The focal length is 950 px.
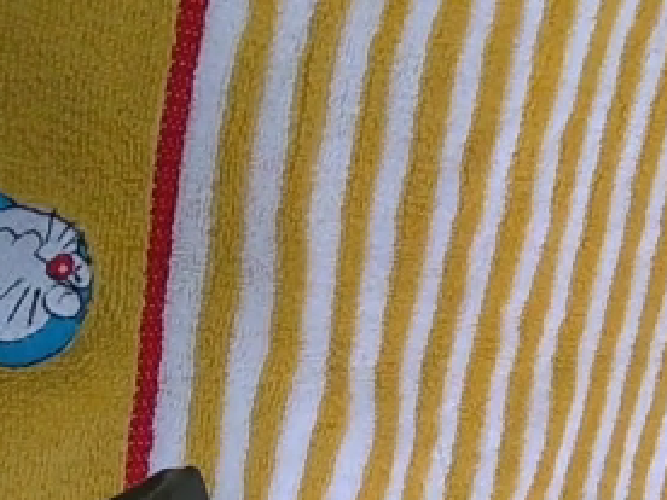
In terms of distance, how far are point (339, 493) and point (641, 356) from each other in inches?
4.40

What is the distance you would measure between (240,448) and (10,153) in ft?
0.271

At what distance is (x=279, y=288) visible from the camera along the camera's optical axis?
220 mm

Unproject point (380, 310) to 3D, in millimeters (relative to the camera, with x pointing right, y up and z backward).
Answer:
(12, -15, -235)

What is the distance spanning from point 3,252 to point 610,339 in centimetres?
17.4

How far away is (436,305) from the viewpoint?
0.801ft

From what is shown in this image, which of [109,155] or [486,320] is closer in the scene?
[109,155]

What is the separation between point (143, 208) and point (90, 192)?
0.011 m

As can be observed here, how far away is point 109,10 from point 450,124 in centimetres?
8.4

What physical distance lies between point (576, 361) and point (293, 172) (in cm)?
10.9

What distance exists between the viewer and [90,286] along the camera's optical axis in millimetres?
202

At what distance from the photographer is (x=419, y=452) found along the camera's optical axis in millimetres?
250

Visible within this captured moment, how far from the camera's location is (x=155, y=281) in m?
0.207

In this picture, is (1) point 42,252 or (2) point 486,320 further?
(2) point 486,320

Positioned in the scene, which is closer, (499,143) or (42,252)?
(42,252)

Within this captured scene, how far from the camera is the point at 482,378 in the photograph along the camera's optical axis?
0.841ft

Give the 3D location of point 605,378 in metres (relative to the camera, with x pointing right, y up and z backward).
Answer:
(0.084, -0.039, -0.281)

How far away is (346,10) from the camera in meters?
0.216

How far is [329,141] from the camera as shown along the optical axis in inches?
8.68

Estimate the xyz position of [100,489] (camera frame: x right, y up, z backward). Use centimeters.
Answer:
(-5.1, -5.3, -20.8)

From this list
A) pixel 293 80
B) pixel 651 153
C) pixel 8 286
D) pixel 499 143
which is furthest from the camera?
pixel 651 153

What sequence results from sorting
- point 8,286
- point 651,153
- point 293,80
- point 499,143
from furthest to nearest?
point 651,153, point 499,143, point 293,80, point 8,286

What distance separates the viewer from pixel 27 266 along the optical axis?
7.62 inches
